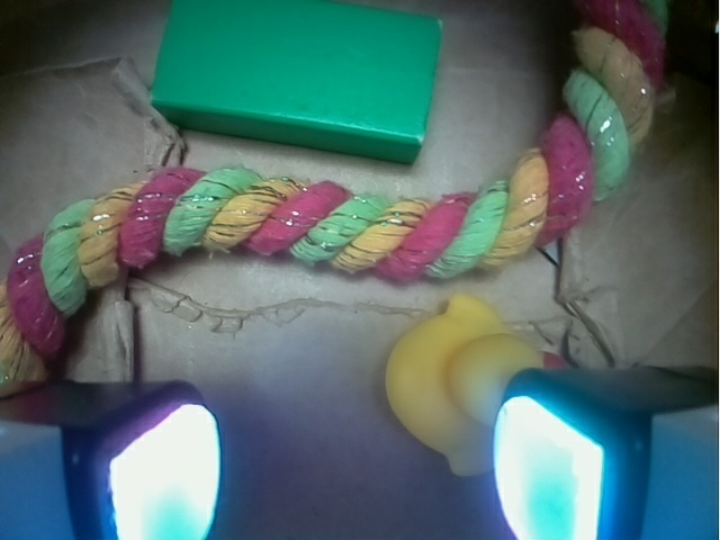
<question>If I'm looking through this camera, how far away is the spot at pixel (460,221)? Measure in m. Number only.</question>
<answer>0.075</answer>
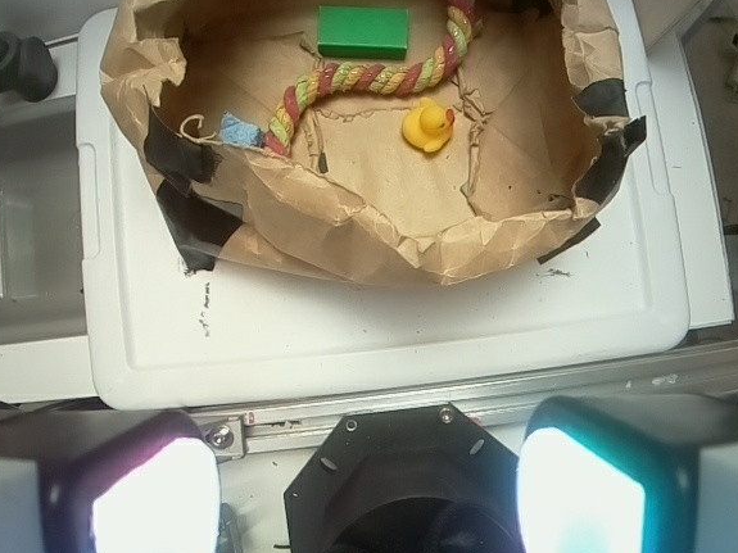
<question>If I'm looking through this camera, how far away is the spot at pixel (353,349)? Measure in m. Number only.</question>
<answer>0.285</answer>
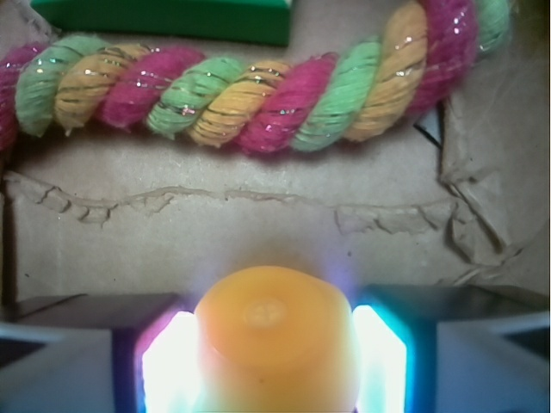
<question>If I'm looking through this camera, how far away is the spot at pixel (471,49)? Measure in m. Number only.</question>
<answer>0.044</answer>
